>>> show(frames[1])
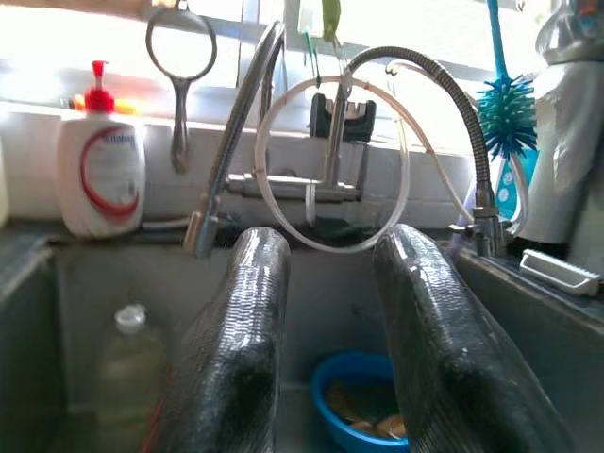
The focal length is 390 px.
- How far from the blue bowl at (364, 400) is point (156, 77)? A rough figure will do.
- 499 mm
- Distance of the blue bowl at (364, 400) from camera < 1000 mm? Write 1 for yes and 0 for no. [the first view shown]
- 1
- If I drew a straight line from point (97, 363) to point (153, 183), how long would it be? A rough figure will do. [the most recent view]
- 213 mm
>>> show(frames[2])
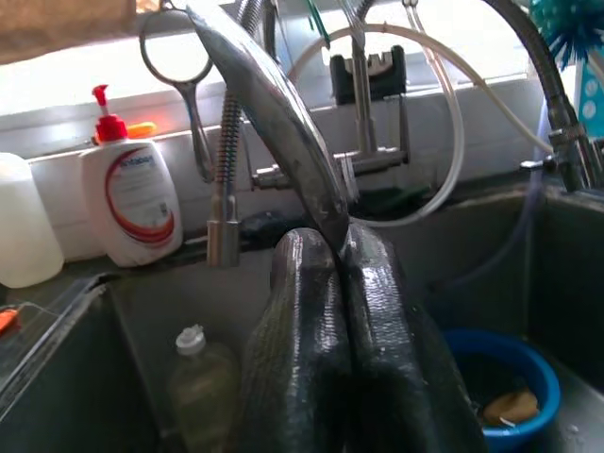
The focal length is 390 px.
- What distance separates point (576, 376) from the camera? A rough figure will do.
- 439 mm
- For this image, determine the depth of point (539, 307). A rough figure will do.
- 478 mm
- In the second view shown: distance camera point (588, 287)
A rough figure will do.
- 404 mm
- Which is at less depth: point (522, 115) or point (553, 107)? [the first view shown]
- Point (522, 115)
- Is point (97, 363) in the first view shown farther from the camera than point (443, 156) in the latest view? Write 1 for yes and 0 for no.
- 0
